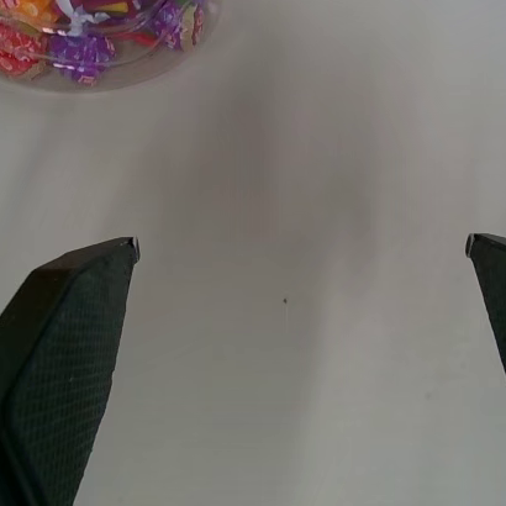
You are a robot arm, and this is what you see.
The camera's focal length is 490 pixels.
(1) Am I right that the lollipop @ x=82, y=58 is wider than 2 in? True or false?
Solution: False
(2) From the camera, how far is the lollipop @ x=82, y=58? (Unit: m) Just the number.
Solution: 0.196
